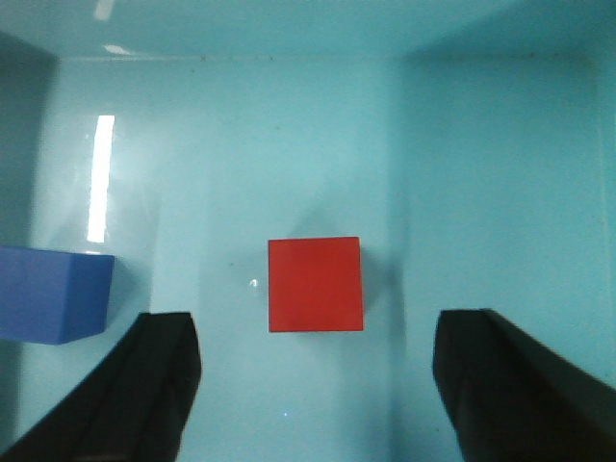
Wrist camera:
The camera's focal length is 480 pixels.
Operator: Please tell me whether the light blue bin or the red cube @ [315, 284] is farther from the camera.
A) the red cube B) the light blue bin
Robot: B) the light blue bin
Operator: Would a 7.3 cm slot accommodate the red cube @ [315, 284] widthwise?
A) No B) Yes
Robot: B) Yes
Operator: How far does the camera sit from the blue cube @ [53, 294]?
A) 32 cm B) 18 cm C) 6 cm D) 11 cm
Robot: B) 18 cm
